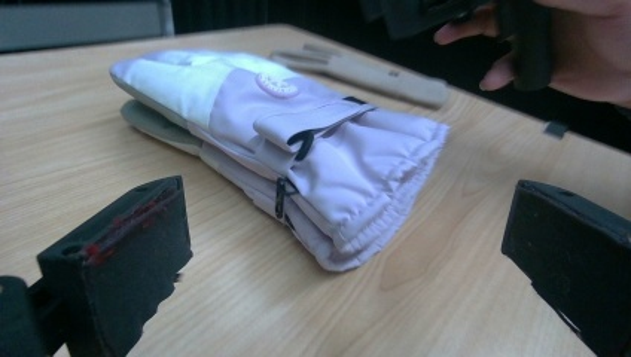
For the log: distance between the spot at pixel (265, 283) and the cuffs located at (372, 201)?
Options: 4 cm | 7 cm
7 cm
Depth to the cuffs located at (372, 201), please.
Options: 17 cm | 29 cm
17 cm
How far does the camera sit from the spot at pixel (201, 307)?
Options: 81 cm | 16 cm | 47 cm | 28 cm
16 cm
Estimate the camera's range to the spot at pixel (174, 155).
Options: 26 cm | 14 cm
26 cm
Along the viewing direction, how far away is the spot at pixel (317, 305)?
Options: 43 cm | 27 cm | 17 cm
17 cm
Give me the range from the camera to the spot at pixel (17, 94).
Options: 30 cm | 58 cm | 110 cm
30 cm
